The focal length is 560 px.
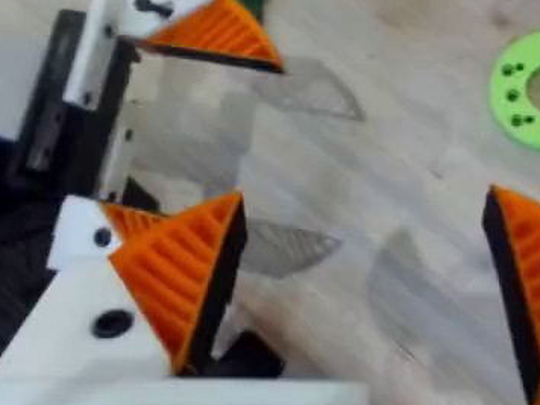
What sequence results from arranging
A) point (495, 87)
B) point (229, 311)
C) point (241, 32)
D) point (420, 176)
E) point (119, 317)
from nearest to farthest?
point (119, 317), point (241, 32), point (495, 87), point (420, 176), point (229, 311)

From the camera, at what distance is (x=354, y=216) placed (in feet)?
1.466

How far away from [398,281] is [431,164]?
0.096m

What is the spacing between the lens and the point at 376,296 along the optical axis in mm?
438

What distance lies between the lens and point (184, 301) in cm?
13.8

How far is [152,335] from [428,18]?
0.385 m

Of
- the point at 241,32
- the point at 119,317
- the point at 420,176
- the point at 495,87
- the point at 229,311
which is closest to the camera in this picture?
the point at 119,317

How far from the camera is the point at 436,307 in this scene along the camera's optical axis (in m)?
0.420

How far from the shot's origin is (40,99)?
31.1 centimetres

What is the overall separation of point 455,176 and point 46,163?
0.282 metres

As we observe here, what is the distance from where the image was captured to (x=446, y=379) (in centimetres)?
41.5

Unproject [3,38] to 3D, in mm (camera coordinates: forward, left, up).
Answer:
(304, 135, 85)

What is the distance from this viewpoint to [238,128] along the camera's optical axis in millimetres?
488

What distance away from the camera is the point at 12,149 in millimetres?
314

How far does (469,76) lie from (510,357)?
21.7cm

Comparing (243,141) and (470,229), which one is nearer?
(470,229)

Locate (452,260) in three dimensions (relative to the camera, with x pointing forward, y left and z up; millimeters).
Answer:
(416, -141, -45)

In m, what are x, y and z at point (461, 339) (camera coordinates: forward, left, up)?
(0.412, -0.146, -0.104)

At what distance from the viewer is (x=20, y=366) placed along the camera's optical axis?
11.8cm

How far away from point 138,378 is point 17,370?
2.5cm

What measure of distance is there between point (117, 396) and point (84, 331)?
0.071 ft

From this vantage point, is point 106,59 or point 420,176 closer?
point 106,59
